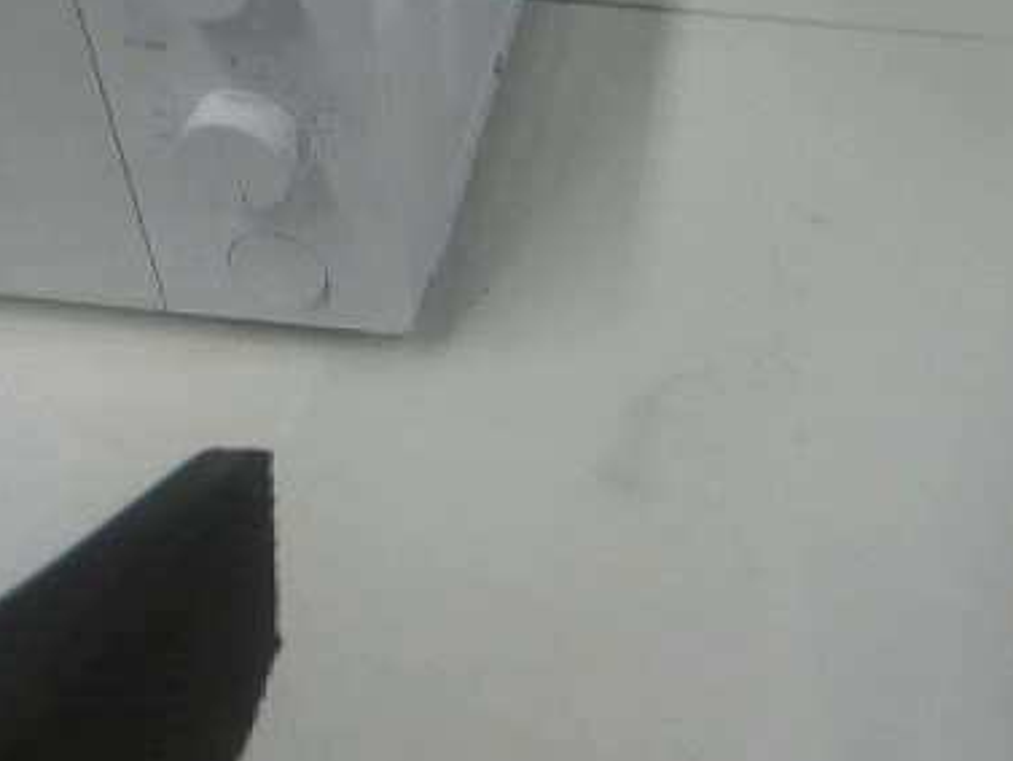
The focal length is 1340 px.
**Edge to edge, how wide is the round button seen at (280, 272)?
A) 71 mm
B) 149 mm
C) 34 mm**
C

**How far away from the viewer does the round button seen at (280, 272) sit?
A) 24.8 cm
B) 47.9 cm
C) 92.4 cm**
B

